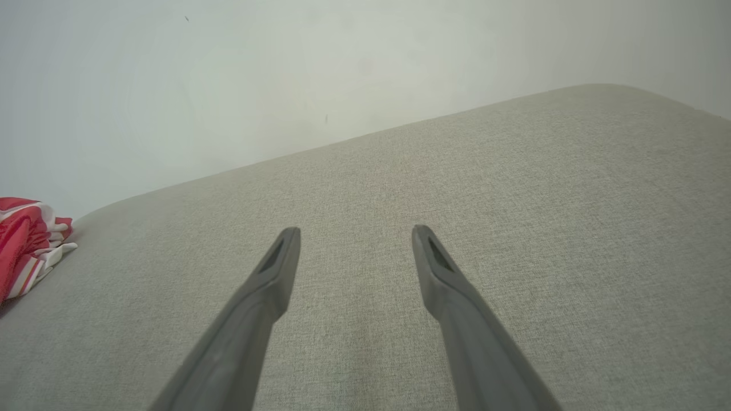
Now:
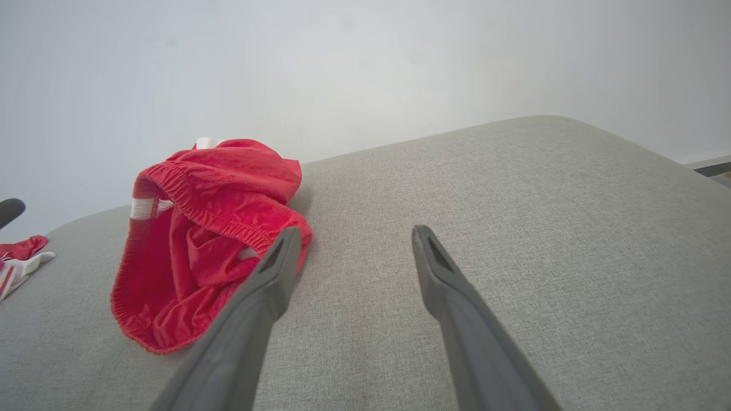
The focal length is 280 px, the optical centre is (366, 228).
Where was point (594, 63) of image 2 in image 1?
[654, 24]
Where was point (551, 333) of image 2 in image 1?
[646, 353]
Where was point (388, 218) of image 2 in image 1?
[427, 206]
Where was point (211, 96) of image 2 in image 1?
[227, 75]
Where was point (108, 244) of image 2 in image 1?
[128, 234]
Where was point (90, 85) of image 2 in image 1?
[106, 70]
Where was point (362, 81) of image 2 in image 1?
[388, 52]
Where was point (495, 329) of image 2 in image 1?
on the gripper
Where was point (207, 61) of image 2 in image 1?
[222, 37]
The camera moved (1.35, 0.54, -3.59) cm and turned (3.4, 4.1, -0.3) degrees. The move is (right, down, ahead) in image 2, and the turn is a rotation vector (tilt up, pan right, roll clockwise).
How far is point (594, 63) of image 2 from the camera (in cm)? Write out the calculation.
Same point in image 1: (654, 24)
Lens distortion: too large to triangulate
Depth by eye ≈ 56.0 cm
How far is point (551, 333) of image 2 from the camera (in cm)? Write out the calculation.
Same point in image 1: (646, 353)
Lens distortion: too large to triangulate
Depth by eye ≈ 17.9 cm
